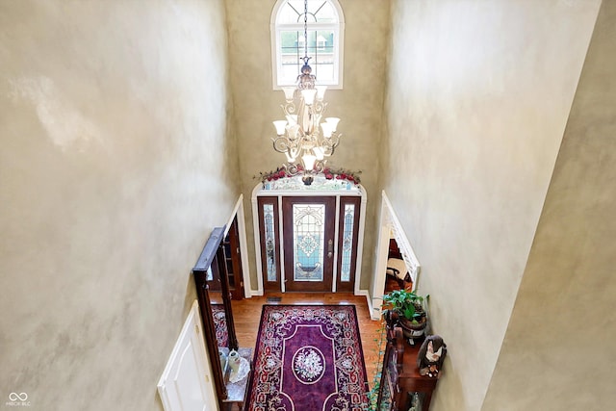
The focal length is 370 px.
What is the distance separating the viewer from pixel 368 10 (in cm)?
485

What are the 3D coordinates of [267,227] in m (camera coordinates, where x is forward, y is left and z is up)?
(6.31, 0.70, -0.38)

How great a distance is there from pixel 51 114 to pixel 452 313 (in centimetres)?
275

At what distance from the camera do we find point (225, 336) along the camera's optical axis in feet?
16.2

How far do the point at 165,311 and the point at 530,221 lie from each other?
2.50 meters

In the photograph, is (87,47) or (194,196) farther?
(194,196)

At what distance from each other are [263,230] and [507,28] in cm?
492

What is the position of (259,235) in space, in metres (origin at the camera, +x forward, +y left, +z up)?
(6.32, 0.83, -0.51)

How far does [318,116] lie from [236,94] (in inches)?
90.7

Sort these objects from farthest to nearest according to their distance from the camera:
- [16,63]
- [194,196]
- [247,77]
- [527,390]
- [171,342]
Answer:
[247,77]
[194,196]
[171,342]
[527,390]
[16,63]

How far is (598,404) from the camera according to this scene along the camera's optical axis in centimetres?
231

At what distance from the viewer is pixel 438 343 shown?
2.85 meters

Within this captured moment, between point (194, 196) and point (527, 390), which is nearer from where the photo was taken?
point (527, 390)

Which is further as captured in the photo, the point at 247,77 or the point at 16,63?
the point at 247,77

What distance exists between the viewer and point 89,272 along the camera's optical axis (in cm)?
188

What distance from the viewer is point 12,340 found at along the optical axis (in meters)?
1.42

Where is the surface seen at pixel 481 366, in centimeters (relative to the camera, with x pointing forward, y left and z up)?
(227, -106, -98)

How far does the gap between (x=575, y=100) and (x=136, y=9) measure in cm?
250

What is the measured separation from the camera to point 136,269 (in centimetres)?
237

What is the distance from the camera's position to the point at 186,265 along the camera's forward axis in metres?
3.30

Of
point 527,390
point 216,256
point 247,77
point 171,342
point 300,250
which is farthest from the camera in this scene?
point 300,250

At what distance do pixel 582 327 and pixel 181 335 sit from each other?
112 inches

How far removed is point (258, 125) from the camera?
551 cm
